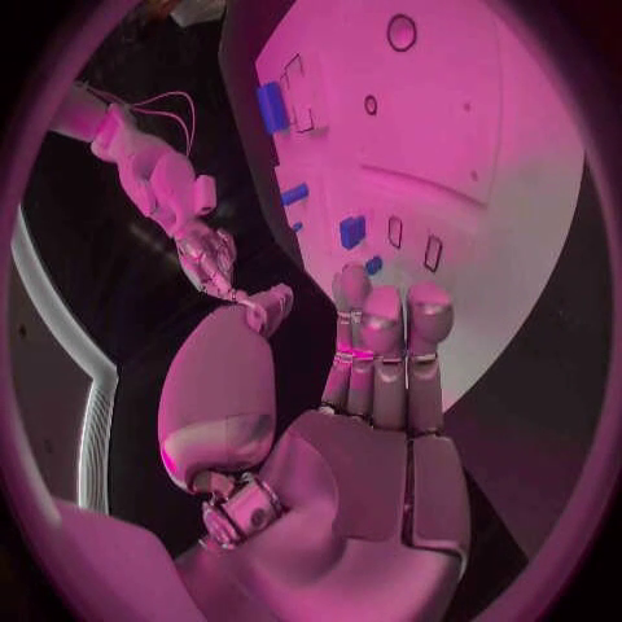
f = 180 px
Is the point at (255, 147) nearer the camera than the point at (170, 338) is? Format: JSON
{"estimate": true}

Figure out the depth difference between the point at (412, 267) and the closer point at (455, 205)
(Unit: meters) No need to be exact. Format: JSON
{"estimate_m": 0.05}

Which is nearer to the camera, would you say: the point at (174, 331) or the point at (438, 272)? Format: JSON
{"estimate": "point at (438, 272)"}

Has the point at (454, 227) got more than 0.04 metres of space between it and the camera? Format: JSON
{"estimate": true}

